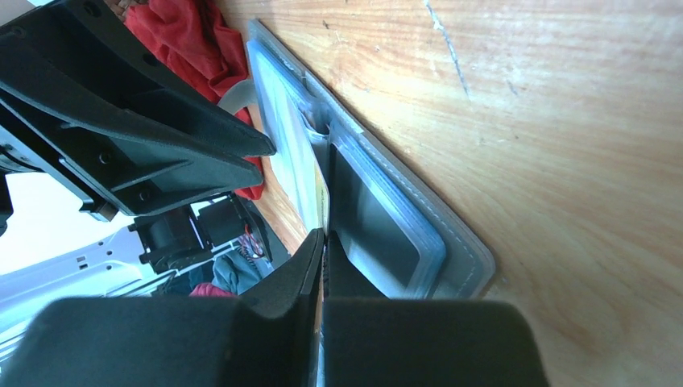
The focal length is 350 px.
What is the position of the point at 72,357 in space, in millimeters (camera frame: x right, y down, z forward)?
(-23, 15, 30)

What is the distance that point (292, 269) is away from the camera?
98 mm

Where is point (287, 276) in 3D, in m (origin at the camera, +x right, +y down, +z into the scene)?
(-0.014, 0.023, 0.092)

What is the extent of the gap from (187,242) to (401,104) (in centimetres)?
44.0

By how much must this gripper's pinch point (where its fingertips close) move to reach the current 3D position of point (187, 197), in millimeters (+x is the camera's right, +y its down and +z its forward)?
(-80, -16, 47)

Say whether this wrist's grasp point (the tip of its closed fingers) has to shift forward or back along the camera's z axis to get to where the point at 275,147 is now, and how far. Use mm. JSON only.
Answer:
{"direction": "forward", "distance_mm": 55}

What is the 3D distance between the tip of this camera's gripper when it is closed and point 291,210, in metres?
0.130

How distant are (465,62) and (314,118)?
0.070m

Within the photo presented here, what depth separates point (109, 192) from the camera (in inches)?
7.23

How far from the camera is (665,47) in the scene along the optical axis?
1.75 inches

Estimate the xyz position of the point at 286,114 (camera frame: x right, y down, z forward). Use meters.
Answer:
(-0.024, -0.035, 0.160)

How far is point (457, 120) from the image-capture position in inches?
3.19

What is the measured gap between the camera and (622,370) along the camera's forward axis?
6.9 centimetres

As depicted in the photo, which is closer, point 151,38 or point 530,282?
point 530,282

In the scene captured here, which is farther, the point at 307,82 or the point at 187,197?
the point at 187,197

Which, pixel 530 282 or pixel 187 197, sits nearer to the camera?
pixel 530 282

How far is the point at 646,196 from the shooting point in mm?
53

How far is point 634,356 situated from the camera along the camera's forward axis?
0.066 m

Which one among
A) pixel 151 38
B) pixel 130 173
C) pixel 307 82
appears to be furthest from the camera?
pixel 151 38

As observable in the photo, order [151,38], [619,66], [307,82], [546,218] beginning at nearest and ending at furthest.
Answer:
[619,66] → [546,218] → [307,82] → [151,38]

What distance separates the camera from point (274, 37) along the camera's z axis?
15.8 cm

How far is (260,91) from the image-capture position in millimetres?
188

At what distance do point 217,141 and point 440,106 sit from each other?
0.153 m

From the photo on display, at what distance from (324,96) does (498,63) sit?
7.7cm

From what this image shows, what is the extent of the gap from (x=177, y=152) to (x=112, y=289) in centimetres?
37.9

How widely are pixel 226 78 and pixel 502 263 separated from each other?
0.215 metres

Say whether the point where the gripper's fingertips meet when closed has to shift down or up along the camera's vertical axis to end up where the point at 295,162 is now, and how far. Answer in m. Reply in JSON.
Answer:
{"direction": "up", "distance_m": 0.034}
